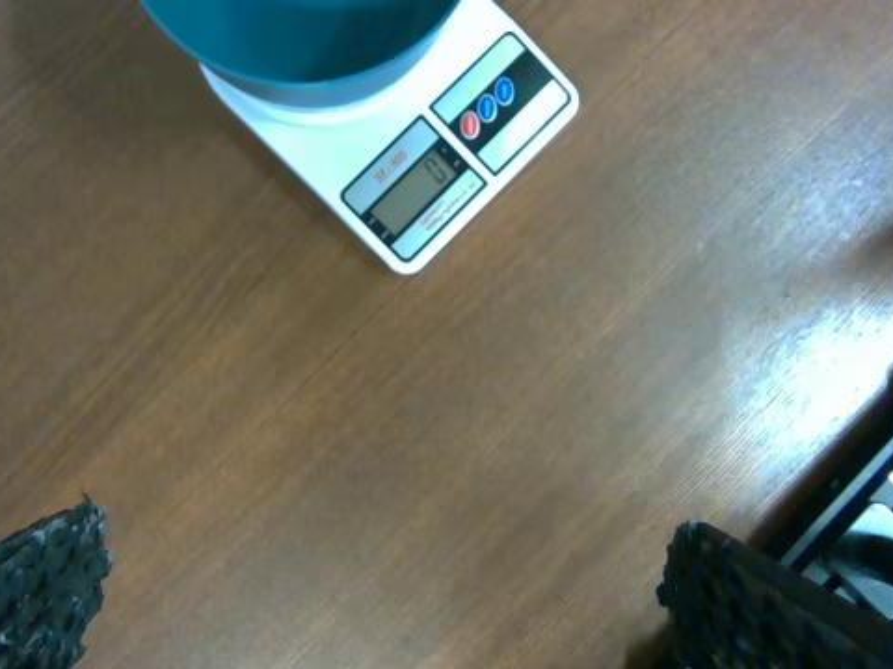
In the direction the gripper is pointing, how far off is the scale near (404, 157) (inches)? Answer: Approximately 11.3 in.
In the direction the gripper is pointing, how far off is the round blue button near (503, 90) (inches)? Answer: Approximately 12.1 in.
In the direction the gripper is pointing, how far off is the red button near (471, 123) (inches)? Answer: Approximately 11.7 in.
